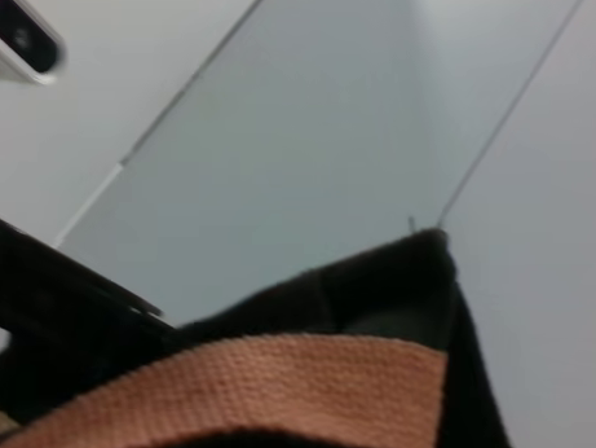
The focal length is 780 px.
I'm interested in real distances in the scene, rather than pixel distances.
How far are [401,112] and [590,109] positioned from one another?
18.2 cm

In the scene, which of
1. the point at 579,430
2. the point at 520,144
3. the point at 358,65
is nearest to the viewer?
the point at 579,430

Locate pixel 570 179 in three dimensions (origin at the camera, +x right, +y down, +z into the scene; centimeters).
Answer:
(24.3, -4.0, 70.5)

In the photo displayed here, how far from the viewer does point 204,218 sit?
822mm

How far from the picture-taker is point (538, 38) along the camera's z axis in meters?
0.813

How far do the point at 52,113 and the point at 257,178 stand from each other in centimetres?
22.4

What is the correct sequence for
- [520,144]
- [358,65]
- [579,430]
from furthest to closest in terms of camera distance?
[358,65], [520,144], [579,430]

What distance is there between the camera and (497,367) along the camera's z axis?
0.628 meters

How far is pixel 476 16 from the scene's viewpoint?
85.9 cm

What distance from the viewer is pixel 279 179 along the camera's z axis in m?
0.819

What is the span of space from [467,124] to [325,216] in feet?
0.552

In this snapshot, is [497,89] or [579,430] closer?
[579,430]

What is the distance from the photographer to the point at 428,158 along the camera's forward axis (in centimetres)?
77.1

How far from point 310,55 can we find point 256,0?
0.421 ft

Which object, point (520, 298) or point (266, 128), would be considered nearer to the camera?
point (520, 298)

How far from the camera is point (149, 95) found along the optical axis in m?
0.902

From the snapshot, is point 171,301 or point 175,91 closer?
point 171,301

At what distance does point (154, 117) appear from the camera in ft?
3.018

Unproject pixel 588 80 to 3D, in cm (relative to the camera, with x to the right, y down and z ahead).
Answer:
(27.9, -13.7, 76.1)

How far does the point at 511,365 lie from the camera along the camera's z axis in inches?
24.60

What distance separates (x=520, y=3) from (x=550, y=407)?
1.485 feet

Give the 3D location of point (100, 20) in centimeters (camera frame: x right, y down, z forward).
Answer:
(-20.8, -21.5, 82.5)

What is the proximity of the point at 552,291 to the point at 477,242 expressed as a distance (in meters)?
0.080
